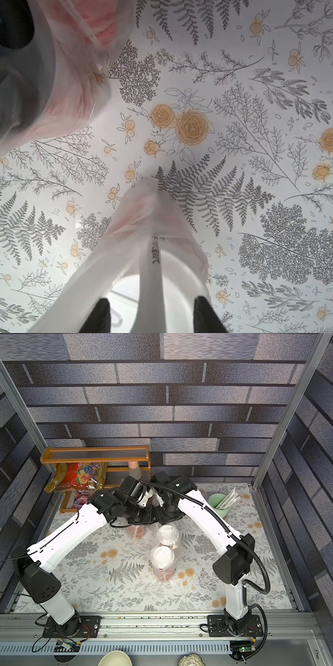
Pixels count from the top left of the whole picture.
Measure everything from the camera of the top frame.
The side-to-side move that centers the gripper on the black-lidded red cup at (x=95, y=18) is 5 centimeters left.
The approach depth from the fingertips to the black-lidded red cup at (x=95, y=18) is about 18 centimeters.
